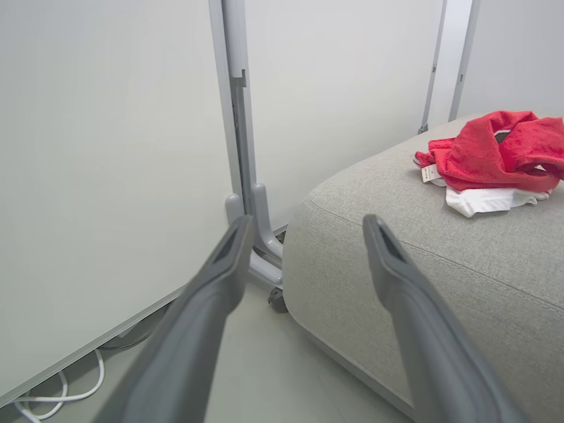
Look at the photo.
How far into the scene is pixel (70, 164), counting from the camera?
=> Approximately 44.6 centimeters.
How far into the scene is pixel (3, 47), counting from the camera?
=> Approximately 35.5 centimeters.
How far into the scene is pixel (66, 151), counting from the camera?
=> Approximately 43.8 centimeters.
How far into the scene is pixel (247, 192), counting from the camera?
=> Approximately 72.0 centimeters.
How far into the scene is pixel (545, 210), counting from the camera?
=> Approximately 30.3 centimeters.
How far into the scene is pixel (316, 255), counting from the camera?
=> Approximately 41.3 centimeters.
